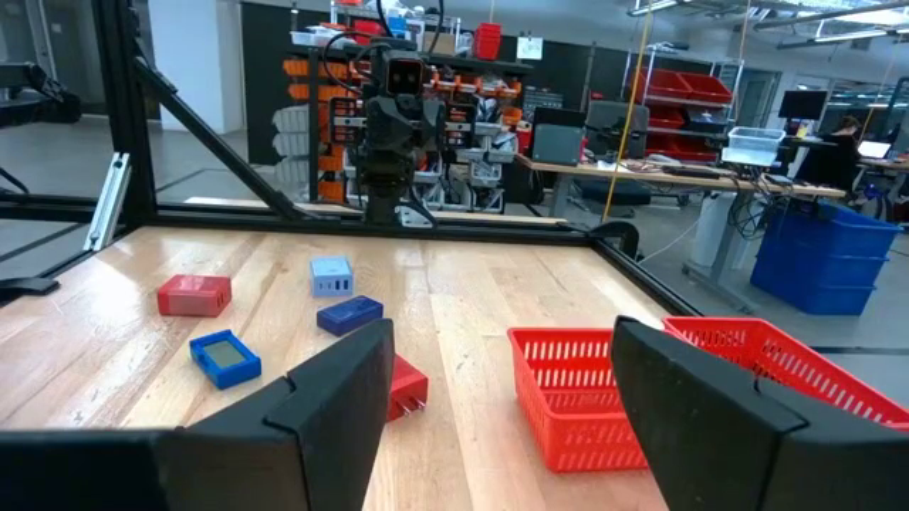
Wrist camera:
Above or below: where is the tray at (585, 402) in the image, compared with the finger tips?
Below
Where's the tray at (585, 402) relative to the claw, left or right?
Right
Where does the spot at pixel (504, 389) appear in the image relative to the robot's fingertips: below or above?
Below
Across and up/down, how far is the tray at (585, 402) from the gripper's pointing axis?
Right 9.9 cm; down 19.6 cm
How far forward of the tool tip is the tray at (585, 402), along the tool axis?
Around 22.6 cm
